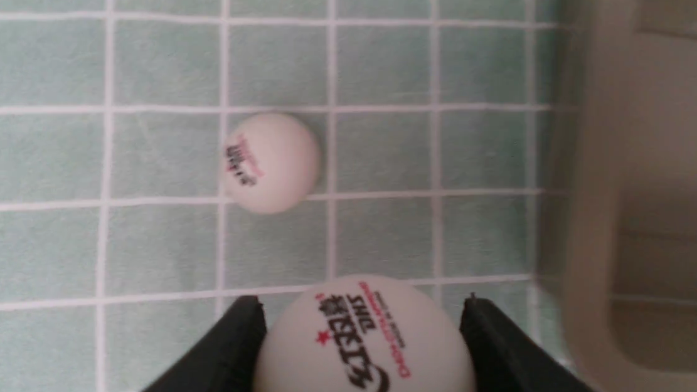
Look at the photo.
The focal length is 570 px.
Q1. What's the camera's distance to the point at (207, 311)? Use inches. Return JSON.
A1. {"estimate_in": 9.3}

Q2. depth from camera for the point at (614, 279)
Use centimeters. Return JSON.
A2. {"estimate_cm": 26.3}

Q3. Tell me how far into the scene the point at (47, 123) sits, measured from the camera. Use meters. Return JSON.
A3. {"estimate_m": 0.235}

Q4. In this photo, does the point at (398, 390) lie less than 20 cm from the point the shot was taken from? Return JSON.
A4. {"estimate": true}

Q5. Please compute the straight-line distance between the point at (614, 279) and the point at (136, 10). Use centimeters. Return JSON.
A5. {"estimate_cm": 24.5}

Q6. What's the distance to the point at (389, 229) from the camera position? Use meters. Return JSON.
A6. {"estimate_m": 0.252}

